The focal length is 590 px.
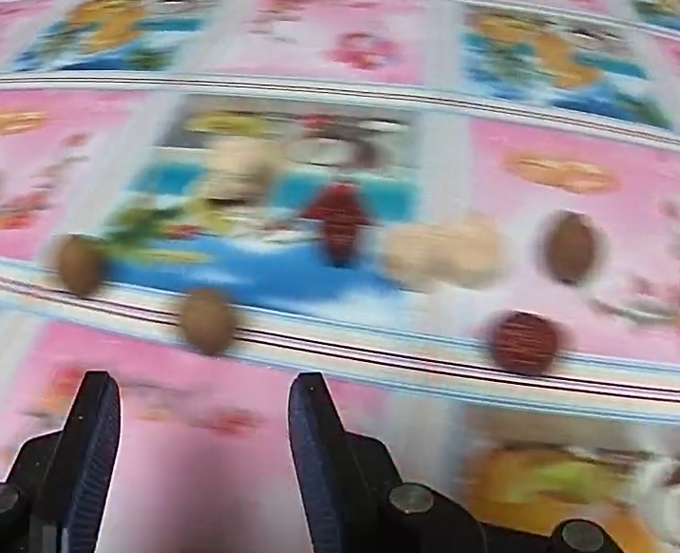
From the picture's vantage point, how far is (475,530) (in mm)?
76

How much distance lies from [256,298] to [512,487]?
0.347ft

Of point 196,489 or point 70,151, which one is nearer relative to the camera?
point 196,489

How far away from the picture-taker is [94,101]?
284mm

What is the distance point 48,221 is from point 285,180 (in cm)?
10.3

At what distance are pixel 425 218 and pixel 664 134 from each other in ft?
0.516

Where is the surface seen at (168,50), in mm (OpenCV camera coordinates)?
(-99, -135, 320)

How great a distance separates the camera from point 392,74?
0.298 m

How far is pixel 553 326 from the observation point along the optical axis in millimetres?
179

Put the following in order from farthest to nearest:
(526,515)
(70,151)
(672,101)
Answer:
(672,101)
(70,151)
(526,515)

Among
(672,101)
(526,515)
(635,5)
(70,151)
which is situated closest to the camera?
(526,515)

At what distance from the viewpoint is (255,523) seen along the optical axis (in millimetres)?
150

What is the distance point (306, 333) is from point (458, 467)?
2.62 inches

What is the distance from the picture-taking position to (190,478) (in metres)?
0.157

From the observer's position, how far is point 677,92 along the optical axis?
30.2 centimetres

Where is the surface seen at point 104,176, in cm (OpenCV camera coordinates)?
(-10.4, -4.5, 24.4)

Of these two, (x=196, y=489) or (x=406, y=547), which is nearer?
(x=406, y=547)

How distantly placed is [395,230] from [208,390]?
0.084 m

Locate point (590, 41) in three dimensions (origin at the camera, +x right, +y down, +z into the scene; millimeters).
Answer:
(171, -145, 337)

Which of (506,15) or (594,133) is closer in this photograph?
(594,133)

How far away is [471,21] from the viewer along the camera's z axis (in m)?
0.346

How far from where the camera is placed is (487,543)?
8.0cm

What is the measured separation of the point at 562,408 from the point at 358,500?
11.5 centimetres
